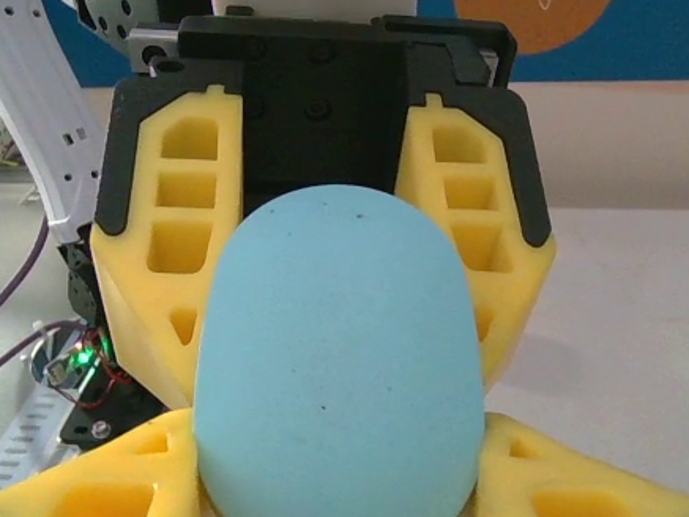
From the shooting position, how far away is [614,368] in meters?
0.51

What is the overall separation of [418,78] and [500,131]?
2.3cm

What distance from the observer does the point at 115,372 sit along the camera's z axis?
0.52m

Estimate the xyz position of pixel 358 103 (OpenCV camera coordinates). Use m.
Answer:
(0.004, -0.039, 0.154)

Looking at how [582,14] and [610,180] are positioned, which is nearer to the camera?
[582,14]

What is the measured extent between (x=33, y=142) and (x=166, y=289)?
36.5cm

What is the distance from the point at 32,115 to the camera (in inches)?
16.11

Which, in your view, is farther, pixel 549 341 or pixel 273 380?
pixel 549 341

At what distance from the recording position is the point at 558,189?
0.76 m

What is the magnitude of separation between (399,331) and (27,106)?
15.95 inches

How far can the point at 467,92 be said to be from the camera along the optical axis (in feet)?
0.46

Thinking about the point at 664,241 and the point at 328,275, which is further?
the point at 664,241

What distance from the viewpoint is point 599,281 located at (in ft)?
1.97

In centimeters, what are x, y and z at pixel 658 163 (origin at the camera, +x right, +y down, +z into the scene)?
(36.7, -11.2, 72.1)

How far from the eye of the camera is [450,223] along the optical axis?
120mm

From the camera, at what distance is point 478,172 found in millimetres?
127

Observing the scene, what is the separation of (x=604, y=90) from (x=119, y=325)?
68.0 centimetres
